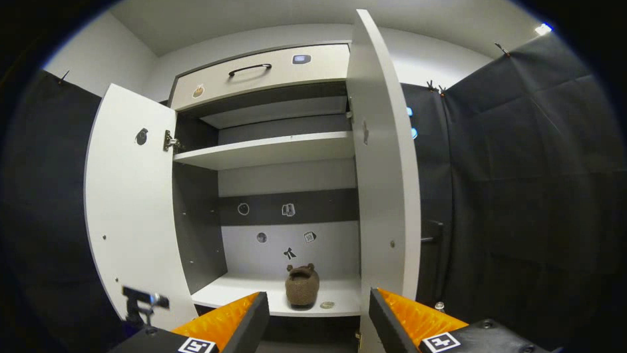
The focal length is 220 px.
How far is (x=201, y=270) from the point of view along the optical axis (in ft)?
1.77

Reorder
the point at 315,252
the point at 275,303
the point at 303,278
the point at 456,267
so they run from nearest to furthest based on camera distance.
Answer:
1. the point at 275,303
2. the point at 303,278
3. the point at 315,252
4. the point at 456,267

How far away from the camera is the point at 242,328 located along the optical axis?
0.08 meters

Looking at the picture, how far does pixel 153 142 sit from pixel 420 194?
1.17 metres

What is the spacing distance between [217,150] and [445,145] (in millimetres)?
1195

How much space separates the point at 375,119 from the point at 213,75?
48.7cm

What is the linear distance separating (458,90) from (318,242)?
1249mm

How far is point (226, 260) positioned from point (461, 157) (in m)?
1.30

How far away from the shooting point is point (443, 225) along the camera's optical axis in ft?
3.30

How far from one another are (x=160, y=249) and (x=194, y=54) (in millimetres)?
1643

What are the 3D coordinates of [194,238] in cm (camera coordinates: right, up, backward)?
(-36.1, -20.3, -54.5)

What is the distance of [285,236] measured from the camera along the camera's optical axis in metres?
0.71

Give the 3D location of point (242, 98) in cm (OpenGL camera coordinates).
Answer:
(-18.4, 23.5, -50.6)

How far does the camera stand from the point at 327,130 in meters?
0.74

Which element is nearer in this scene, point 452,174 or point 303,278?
point 303,278

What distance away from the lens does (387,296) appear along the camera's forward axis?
0.369ft

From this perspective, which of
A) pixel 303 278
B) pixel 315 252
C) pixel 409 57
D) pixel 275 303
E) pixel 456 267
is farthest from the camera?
pixel 409 57

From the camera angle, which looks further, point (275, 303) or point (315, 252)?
point (315, 252)

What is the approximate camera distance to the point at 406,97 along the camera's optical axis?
1.15 metres

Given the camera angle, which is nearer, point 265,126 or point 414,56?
point 265,126

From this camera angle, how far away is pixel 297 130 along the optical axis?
2.449ft

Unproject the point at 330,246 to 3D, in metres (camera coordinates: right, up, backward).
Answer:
(0.059, -0.274, -0.695)

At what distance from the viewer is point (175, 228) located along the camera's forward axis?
18.19 inches
